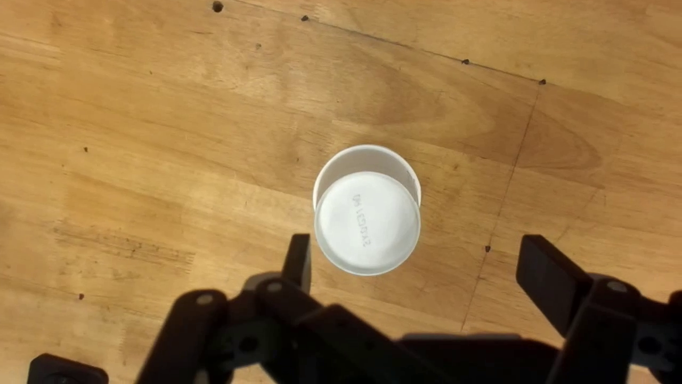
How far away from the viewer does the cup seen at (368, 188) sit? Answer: 24.2 centimeters.
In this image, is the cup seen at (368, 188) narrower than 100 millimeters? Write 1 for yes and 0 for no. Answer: 1
